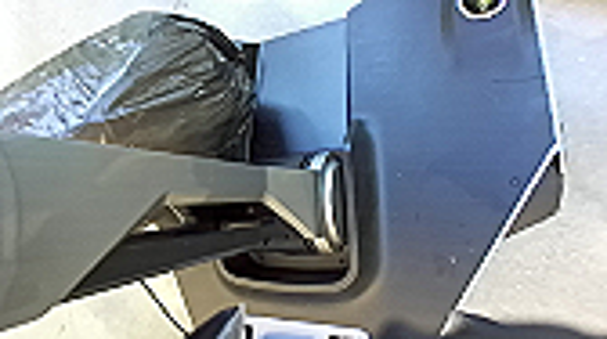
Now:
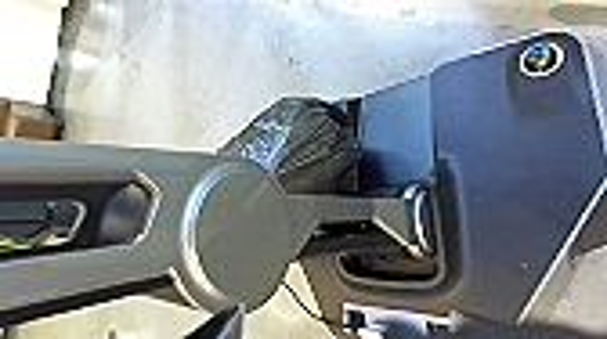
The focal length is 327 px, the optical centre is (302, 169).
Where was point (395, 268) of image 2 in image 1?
[294, 265]
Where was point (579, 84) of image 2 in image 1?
[525, 31]
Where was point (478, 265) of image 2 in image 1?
[398, 256]
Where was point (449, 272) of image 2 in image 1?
[362, 270]
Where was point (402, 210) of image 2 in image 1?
[306, 186]
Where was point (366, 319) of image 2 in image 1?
[254, 334]
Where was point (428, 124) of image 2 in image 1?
[342, 77]
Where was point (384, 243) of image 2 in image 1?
[281, 236]
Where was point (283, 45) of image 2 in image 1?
out of view
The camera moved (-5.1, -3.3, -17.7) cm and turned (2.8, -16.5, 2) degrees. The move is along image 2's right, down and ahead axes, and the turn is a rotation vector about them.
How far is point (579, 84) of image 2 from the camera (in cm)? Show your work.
In image 1: (525, 31)
Lens distortion: small
Without the rotation = (525, 31) rotated by (-2.8, 16.5, -2) degrees = (687, 0)
Parallax in x = 687 - 579 = 108 px
Pixels from centre = 687 - 302 = 385 px
Depth = (focal length · move right - pixels from centre · move ahead) / parallax = (327 · (-5.1) - 385 · (-17.7)) / 108 = (-1667.7 - (-6814.5)) / 108 = 5146.8 / 108 = 47.7 cm
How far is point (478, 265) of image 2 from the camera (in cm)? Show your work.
In image 1: (398, 256)
Lens distortion: small
Without the rotation = (398, 256) rotated by (-2.8, 16.5, -2) degrees = (520, 282)
Parallax in x = 520 - 478 = 42 px
Pixels from centre = 520 - 302 = 218 px
Depth = (focal length · move right - pixels from centre · move ahead) / parallax = (327 · (-5.1) - 218 · (-17.7)) / 42 = (-1667.7 - (-3858.6)) / 42 = 2190.9 / 42 = 52.2 cm
